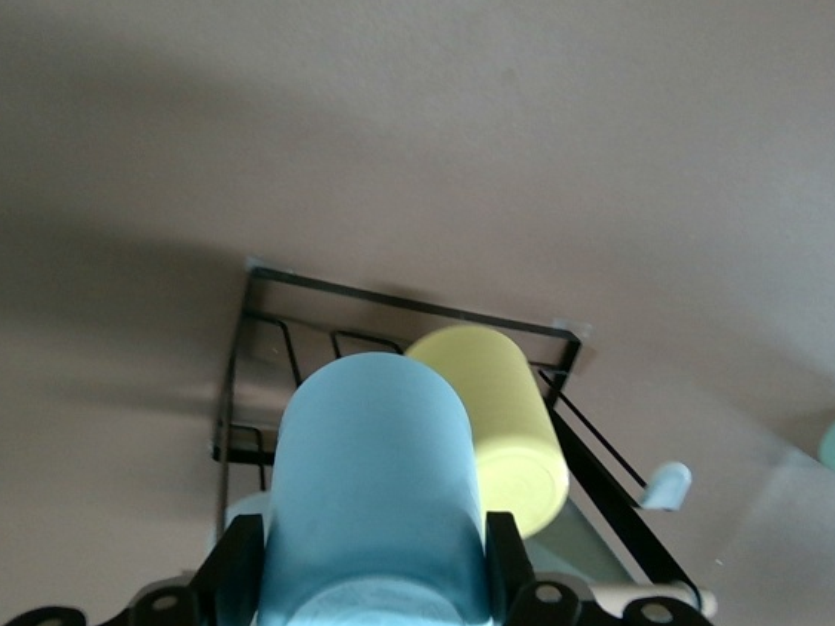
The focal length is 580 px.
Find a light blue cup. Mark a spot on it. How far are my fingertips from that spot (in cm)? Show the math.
Where the fingertips would meet: at (374, 538), depth ~ 16.4 cm
Light blue cup: at (374, 558), depth ~ 12.2 cm
Forward = object depth - fingertip depth = 12.2 - 16.4 = -4.2 cm
Right of the fingertips ~ 0.3 cm
Down from the fingertips ~ -1.2 cm
Total distance = sqrt(forward**2 + right**2 + down**2) = sqrt((-4.2)**2 + 0.3**2 + (-1.2)**2) = 4.4 cm
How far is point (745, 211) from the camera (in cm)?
40.5
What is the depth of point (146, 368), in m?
0.342
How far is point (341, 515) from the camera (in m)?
0.132
